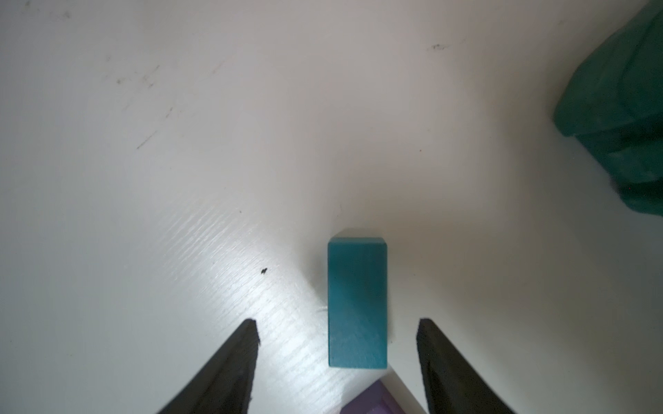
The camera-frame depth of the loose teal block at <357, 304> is 4.3 inches.
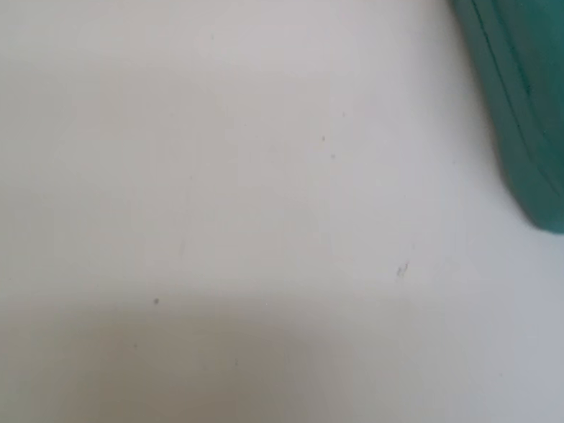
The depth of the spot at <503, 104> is 8.7 inches.
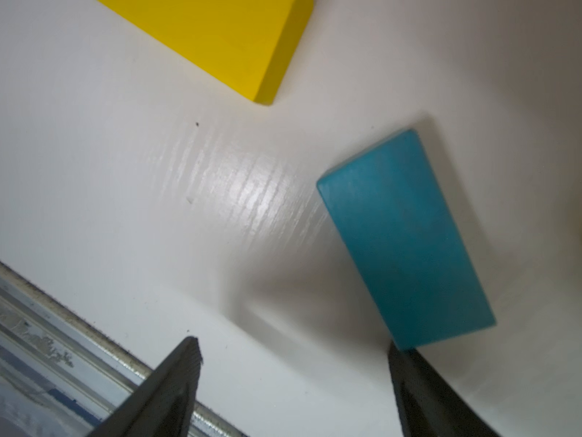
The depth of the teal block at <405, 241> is 3.0 inches.
